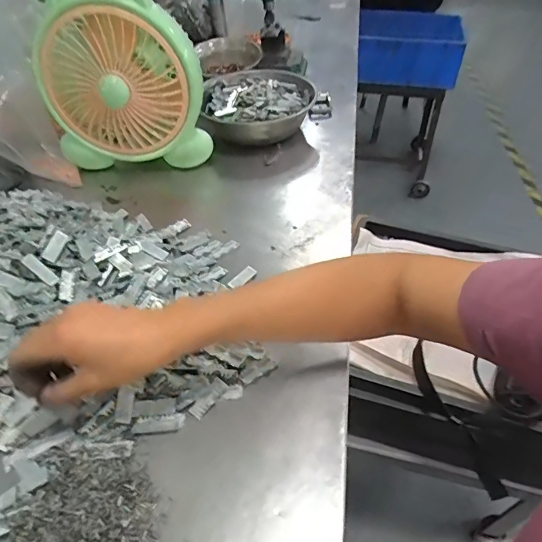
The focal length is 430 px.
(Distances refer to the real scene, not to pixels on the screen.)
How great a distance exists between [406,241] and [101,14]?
611mm

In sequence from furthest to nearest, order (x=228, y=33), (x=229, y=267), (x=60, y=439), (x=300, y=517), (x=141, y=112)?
(x=228, y=33)
(x=141, y=112)
(x=229, y=267)
(x=60, y=439)
(x=300, y=517)

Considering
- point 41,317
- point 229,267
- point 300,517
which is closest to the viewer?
point 300,517

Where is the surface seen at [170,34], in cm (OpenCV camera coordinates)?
(-12.0, -28.6, 52.8)

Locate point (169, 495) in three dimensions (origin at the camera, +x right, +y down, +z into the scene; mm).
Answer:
(-76, 169, 327)

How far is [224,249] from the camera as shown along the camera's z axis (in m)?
0.510

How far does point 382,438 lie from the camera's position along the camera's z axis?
0.712 meters

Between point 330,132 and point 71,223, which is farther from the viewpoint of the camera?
point 330,132

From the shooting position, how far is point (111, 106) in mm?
561

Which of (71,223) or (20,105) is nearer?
(71,223)

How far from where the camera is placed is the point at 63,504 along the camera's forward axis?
315 mm

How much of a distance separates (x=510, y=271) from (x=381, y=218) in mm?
1963

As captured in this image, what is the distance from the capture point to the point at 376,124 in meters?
1.853

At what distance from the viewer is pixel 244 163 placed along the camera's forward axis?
646 millimetres

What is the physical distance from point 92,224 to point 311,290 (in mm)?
334

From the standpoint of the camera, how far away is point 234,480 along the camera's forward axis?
0.334m

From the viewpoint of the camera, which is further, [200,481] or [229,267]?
[229,267]

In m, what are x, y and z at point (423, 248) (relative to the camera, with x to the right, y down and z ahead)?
(0.297, -0.044, 0.829)

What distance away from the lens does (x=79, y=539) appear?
0.979ft

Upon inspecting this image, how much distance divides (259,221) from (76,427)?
0.991 feet

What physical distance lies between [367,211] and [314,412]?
6.132 feet

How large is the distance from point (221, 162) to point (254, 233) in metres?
0.179

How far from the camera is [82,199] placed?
0.593 meters
